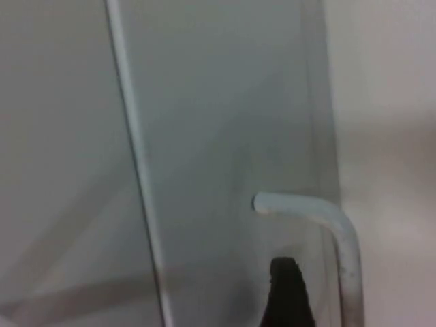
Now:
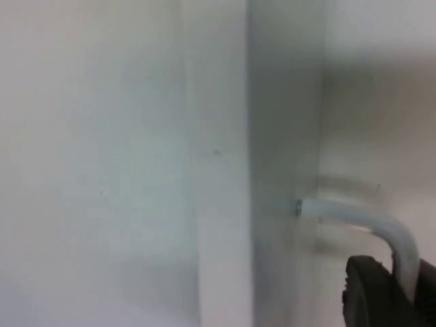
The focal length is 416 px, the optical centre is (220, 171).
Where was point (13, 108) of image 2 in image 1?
[401, 110]
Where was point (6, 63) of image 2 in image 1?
[400, 43]
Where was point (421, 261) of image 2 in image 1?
on the gripper
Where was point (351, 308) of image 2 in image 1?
on the gripper
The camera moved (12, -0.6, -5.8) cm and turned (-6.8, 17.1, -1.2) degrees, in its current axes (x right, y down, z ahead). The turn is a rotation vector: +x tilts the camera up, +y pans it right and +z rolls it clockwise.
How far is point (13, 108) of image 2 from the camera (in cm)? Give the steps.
In image 1: (401, 110)
Lens distortion: small
With the camera's turn undone = (401, 110) rotated by (6.8, -17.1, 1.2) degrees = (271, 67)
Shift in x = 271 - 13 = 258 px
Pixels from centre = 271 - 220 = 51 px
Depth = (focal length * move right - pixels from centre * move ahead) / shift = (416 * 12 - 51 * (-5.8)) / 258 = (4992 - (-295.8)) / 258 = 5287.8 / 258 = 20.5 cm
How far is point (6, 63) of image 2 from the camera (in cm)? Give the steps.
In image 1: (400, 43)
Lens distortion: small
With the camera's turn undone = (400, 43) rotated by (6.8, -17.1, 1.2) degrees = (273, 2)
Shift in x = 273 - 6 = 267 px
Pixels from centre = 273 - 220 = 53 px
Depth = (focal length * move right - pixels from centre * move ahead) / shift = (416 * 12 - 53 * (-5.8)) / 267 = (4992 - (-307.4)) / 267 = 5299.4 / 267 = 19.8 cm
